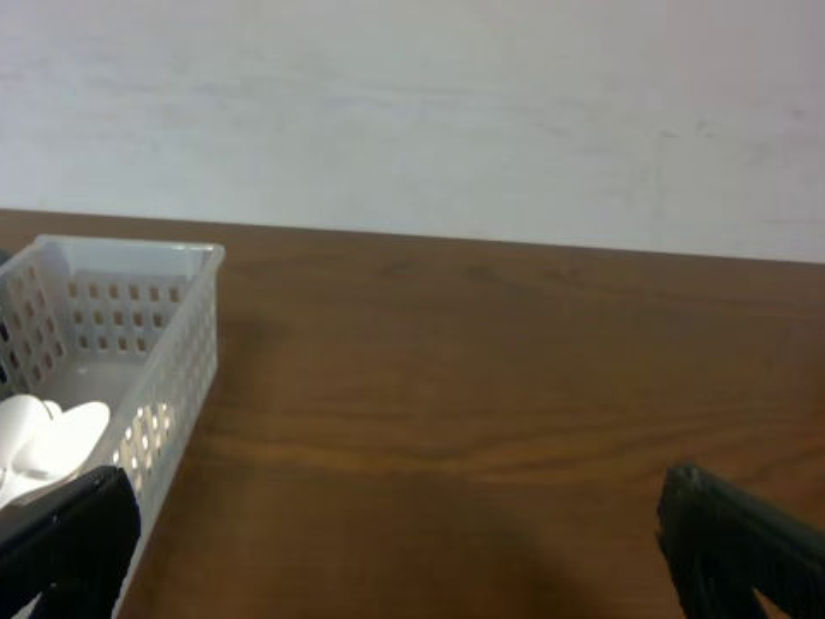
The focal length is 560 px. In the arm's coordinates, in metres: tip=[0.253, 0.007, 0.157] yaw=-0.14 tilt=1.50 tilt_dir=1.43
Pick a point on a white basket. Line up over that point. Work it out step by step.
White basket: at (47, 360)
Spot straight below the gripper: below the image
Gap right in the image ≈ -0.221 m
Gap up in the image ≈ 0.236 m
Image right, in the arm's axes = (cos(yaw), sin(yaw)) = (cos(-0.14), sin(-0.14)) = (0.990, -0.140)
Image up, in the arm's axes = (-sin(yaw), cos(yaw)) = (0.140, 0.990)
Move = gap right × image right + gap up × image up = -0.221 × (0.990, -0.140) + 0.236 × (0.140, 0.990) = (-0.186, 0.265) m
New position = tip + move = (0.253, 0.007) + (-0.186, 0.265) = (0.067, 0.272) m
Distance to move = √((-0.186)² + 0.265²) = 0.324 m
Lined up to begin with (within 0.02 m)? 0.324 ≥ 0.02, so no
